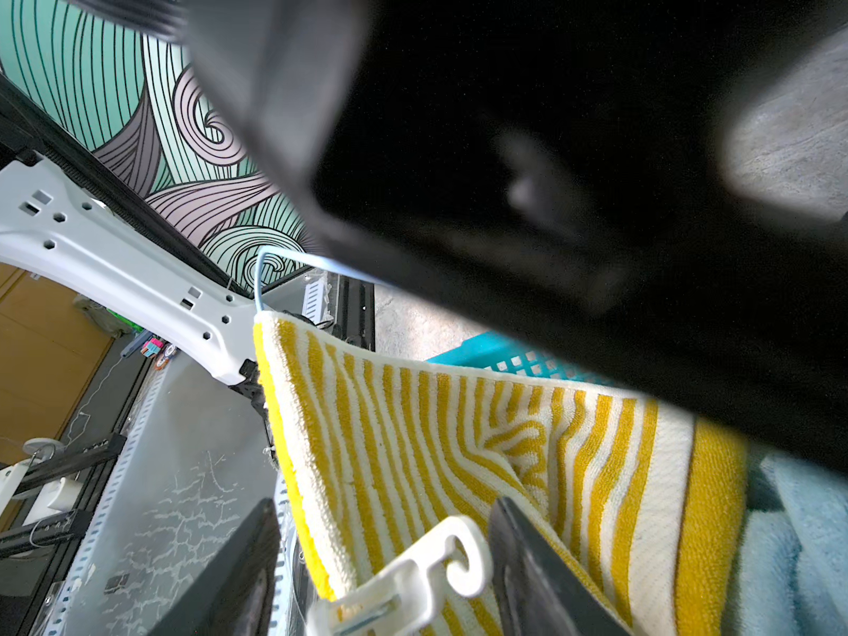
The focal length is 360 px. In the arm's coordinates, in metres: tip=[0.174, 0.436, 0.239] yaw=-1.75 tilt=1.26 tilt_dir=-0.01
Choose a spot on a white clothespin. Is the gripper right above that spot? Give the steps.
White clothespin: at (401, 599)
Where the gripper would land: (529, 618)
Gap right in the picture ≈ 0.008 m (as if seen from straight overhead; perspective puts the point's pixel left of the landing spot)
Gap up in the picture ≈ -0.017 m (as if seen from straight overhead; perspective puts the point's pixel above the landing spot)
Picture right, in the arm's axes = (cos(yaw), sin(yaw)) = (cos(-1.75), sin(-1.75)) = (-0.178, -0.984)
Picture up, in the arm's axes = (-sin(yaw), cos(yaw)) = (0.984, -0.178)
Move = gap right * picture right + gap up * picture up = 0.008 * (-0.178, -0.984) + (-0.017) * (0.984, -0.178) = (-0.018, -0.005) m
New position = tip + move = (0.174, 0.436) + (-0.018, -0.005) = (0.156, 0.431) m
Length of the move = sqrt((-0.018)^2 + (-0.005)^2) = 0.019 m
Lined up (within 0.02 m)? 0.019 < 0.02, so yes
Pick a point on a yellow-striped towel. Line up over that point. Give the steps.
Yellow-striped towel: at (581, 456)
Where the gripper would land: (529, 618)
Gap right in the picture ≈ 0.061 m
Gap up in the picture ≈ 0.062 m
Picture right, in the arm's axes = (cos(yaw), sin(yaw)) = (cos(-1.75), sin(-1.75)) = (-0.178, -0.984)
Picture up, in the arm's axes = (-sin(yaw), cos(yaw)) = (0.984, -0.178)
Move = gap right * picture right + gap up * picture up = 0.061 * (-0.178, -0.984) + 0.062 * (0.984, -0.178) = (0.050, -0.071) m
New position = tip + move = (0.174, 0.436) + (0.050, -0.071) = (0.224, 0.365) m
Length of the move = sqrt(0.050^2 + (-0.071)^2) = 0.087 m
Already lined up (within 0.02 m)? 0.087 >= 0.02, so no
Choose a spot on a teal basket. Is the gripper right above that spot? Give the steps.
Teal basket: at (489, 350)
Where the gripper would land: (529, 618)
Gap right in the picture ≈ 0.025 m (as if seen from straight overhead; perspective puts the point's pixel left of the landing spot)
Gap up in the picture ≈ 0.135 m
Picture right, in the arm's axes = (cos(yaw), sin(yaw)) = (cos(-1.75), sin(-1.75)) = (-0.178, -0.984)
Picture up, in the arm's axes = (-sin(yaw), cos(yaw)) = (0.984, -0.178)
Move = gap right * picture right + gap up * picture up = 0.025 * (-0.178, -0.984) + 0.135 * (0.984, -0.178) = (0.128, -0.049) m
New position = tip + move = (0.174, 0.436) + (0.128, -0.049) = (0.302, 0.387) m
Length of the move = sqrt(0.128^2 + (-0.049)^2) = 0.137 m
Lined up (within 0.02 m)? 0.137 >= 0.02, so no
